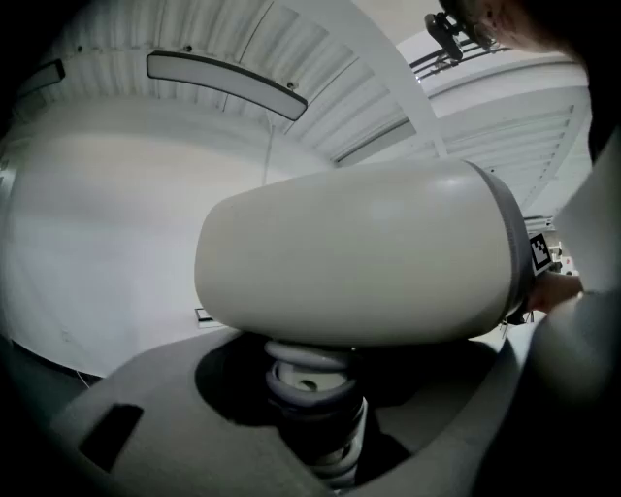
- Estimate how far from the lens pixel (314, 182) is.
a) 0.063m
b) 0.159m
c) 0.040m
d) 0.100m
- a
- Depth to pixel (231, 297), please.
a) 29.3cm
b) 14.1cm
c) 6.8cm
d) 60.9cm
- c
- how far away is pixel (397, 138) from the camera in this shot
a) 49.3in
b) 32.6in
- a
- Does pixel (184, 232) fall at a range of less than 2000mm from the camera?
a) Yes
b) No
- a
